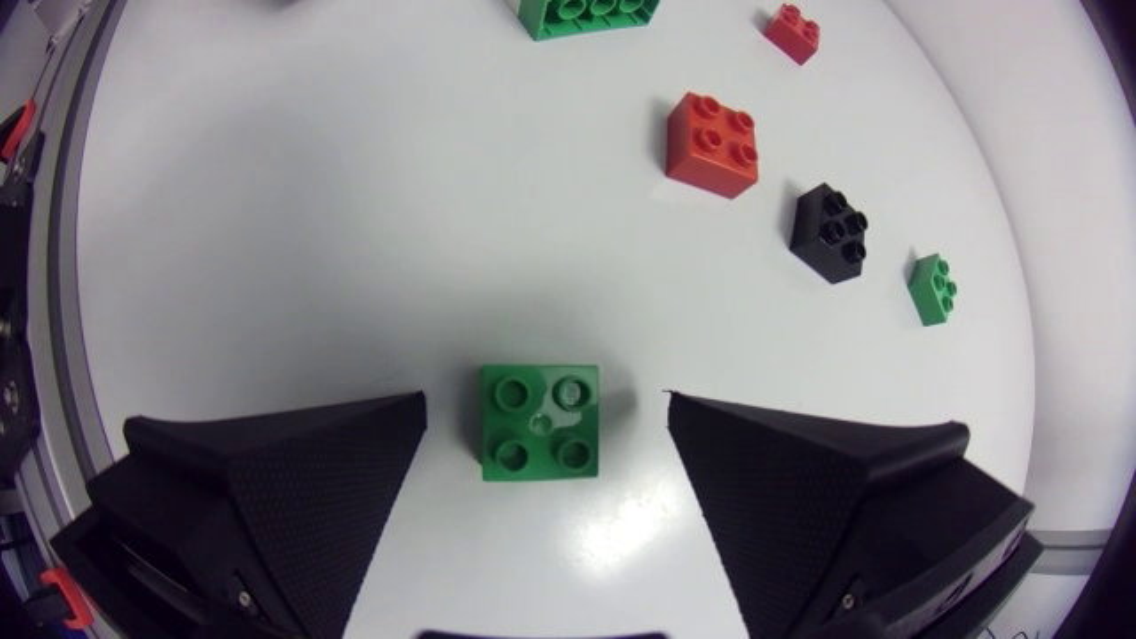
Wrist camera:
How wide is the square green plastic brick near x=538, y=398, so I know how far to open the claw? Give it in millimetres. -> 30 millimetres
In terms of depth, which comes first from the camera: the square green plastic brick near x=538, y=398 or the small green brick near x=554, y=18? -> the square green plastic brick
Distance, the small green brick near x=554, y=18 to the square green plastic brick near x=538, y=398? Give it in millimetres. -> 156 millimetres
